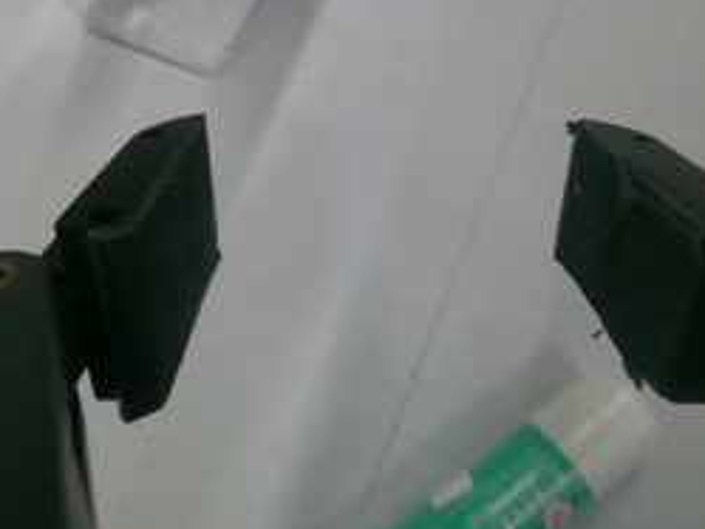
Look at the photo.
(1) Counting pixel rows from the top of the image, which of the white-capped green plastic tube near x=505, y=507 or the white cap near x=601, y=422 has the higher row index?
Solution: the white-capped green plastic tube
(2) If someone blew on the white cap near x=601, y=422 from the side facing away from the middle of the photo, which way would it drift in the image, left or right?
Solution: left
